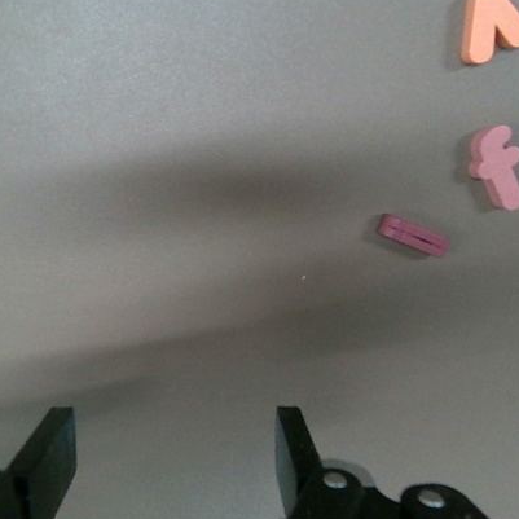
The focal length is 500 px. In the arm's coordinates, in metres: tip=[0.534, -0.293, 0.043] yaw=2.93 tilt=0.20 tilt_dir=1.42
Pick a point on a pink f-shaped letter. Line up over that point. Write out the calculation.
Pink f-shaped letter: at (493, 162)
Going straight down, the gripper lands at: (179, 355)
Error right in the picture ≈ 0.120 m
Error up in the picture ≈ 0.078 m
Picture right, in the arm's axes = (cos(yaw), sin(yaw)) = (cos(2.93), sin(2.93)) = (-0.978, 0.210)
Picture up, in the arm's axes = (-sin(yaw), cos(yaw)) = (-0.210, -0.978)
Move = error right × picture right + error up × picture up = 0.120 × (-0.978, 0.210) + 0.078 × (-0.210, -0.978) = (-0.134, -0.051) m
New position = tip + move = (0.534, -0.293) + (-0.134, -0.051) = (0.400, -0.344) m
Distance to move = √((-0.134)² + (-0.051)²) = 0.143 m
Lined up already (within 0.02 m)? 0.143 ≥ 0.02, so no
